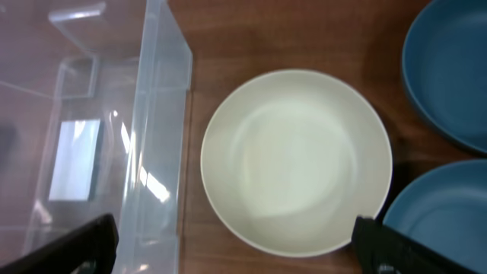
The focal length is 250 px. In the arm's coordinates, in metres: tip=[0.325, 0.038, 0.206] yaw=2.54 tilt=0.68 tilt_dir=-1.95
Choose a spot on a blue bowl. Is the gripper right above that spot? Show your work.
Blue bowl: at (445, 44)
Going straight down, the gripper lands at: (273, 204)
Gap right in the image ≈ 0.215 m
Gap up in the image ≈ 0.191 m
Image right, in the arm's axes = (cos(yaw), sin(yaw)) = (cos(2.54), sin(2.54)) = (-0.824, 0.566)
Image up, in the arm's axes = (-sin(yaw), cos(yaw)) = (-0.566, -0.824)
Move = gap right × image right + gap up × image up = 0.215 × (-0.824, 0.566) + 0.191 × (-0.566, -0.824) = (-0.285, -0.036) m
Target = tip + move = (0.325, 0.038) + (-0.285, -0.036) = (0.040, 0.002) m
Length of the move = √((-0.285)² + (-0.036)²) = 0.287 m
Lined up (within 0.02 m)? 0.287 ≥ 0.02, so no
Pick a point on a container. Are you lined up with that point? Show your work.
Container: at (95, 77)
Going straight down, the gripper lands at: (273, 204)
Gap right in the image ≈ -0.284 m
Gap up in the image ≈ 0.196 m
Image right, in the arm's axes = (cos(yaw), sin(yaw)) = (cos(2.54), sin(2.54)) = (-0.824, 0.566)
Image up, in the arm's axes = (-sin(yaw), cos(yaw)) = (-0.566, -0.824)
Move = gap right × image right + gap up × image up = -0.284 × (-0.824, 0.566) + 0.196 × (-0.566, -0.824) = (0.123, -0.322) m
Target = tip + move = (0.325, 0.038) + (0.123, -0.322) = (0.448, -0.284) m
Length of the move = √(0.123² + (-0.322)²) = 0.345 m
Lined up (within 0.02 m)? 0.345 ≥ 0.02, so no
